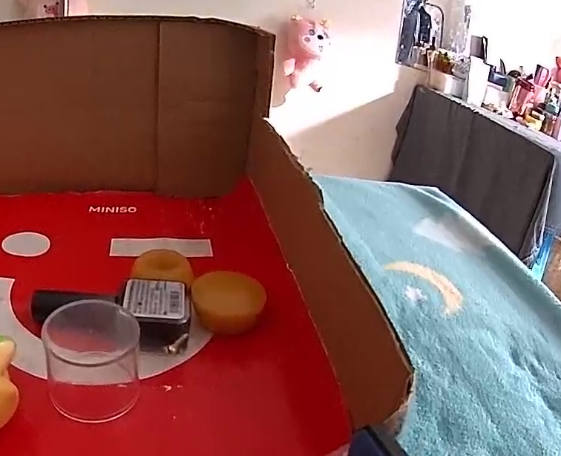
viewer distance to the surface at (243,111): 33.2 cm
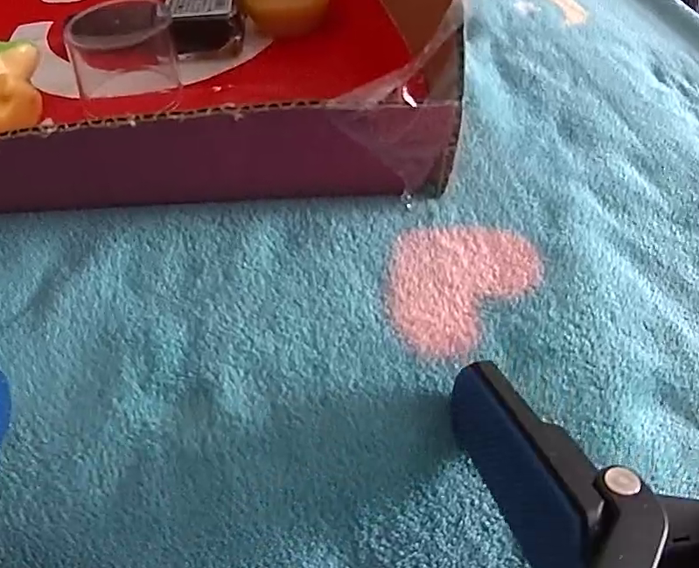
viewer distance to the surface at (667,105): 21.1 cm
